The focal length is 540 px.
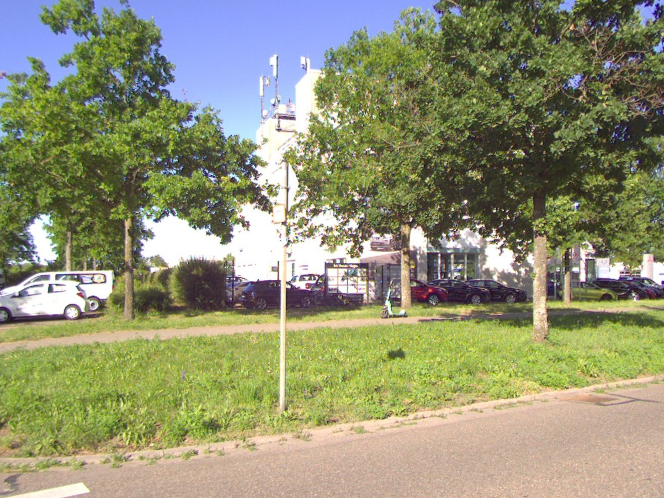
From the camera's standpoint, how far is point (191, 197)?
14261 mm

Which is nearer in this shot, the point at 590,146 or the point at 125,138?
the point at 590,146

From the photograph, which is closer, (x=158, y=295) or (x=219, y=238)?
(x=219, y=238)

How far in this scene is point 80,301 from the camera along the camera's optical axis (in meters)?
20.4

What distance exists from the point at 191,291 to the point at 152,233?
51114mm

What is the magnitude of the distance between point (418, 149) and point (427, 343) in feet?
13.5

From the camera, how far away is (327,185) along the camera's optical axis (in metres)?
21.6

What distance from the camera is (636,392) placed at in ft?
25.1

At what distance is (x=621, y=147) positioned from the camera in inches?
517

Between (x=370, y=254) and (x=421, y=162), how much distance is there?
76.9 ft

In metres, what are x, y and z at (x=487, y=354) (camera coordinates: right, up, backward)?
(2.59, -1.71, -9.26)

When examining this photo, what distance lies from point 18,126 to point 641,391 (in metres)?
17.7

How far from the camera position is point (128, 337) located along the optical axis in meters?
11.5

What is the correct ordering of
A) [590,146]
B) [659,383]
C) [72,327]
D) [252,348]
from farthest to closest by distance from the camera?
[72,327], [590,146], [252,348], [659,383]

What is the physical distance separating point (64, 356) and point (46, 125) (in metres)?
7.49

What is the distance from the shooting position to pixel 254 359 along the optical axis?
931 centimetres

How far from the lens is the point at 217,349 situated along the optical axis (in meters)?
10.3

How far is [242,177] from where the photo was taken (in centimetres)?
1557

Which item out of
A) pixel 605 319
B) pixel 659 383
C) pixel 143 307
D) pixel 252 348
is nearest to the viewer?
pixel 659 383

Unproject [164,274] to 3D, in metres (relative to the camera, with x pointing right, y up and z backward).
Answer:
(-10.56, -1.55, -33.43)

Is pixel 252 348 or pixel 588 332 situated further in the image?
pixel 588 332

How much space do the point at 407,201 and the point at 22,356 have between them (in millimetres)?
8521

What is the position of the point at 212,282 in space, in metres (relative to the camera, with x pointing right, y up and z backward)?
(-4.81, -1.30, -21.37)
